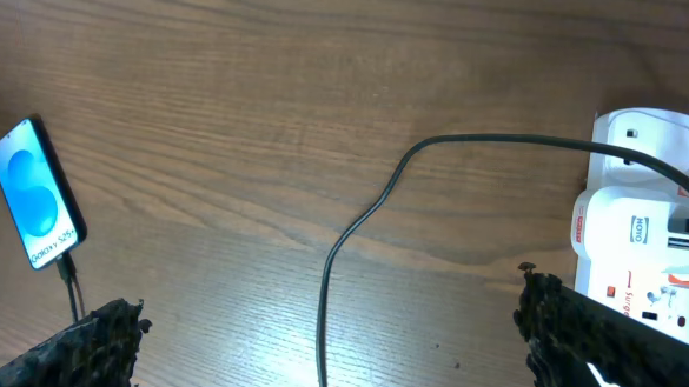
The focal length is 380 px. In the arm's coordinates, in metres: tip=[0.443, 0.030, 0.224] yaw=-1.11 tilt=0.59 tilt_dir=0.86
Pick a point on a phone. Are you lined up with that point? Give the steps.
Phone: at (40, 200)
Spot straight below the gripper: (384, 254)
Error right in the image ≈ -0.362 m
Error up in the image ≈ 0.049 m
Image right, in the arm's axes = (cos(yaw), sin(yaw)) = (cos(-1.11), sin(-1.11)) = (0.445, -0.896)
Image up, in the arm's axes = (-sin(yaw), cos(yaw)) = (0.896, 0.445)
Move = error right × image right + error up × image up = -0.362 × (0.445, -0.896) + 0.049 × (0.896, 0.445) = (-0.117, 0.346) m
Goal = tip + move = (0.443, 0.030) + (-0.117, 0.346) = (0.326, 0.376) m
Distance to move = √((-0.117)² + 0.346²) = 0.365 m
Lined up (within 0.02 m)? 0.365 ≥ 0.02, so no
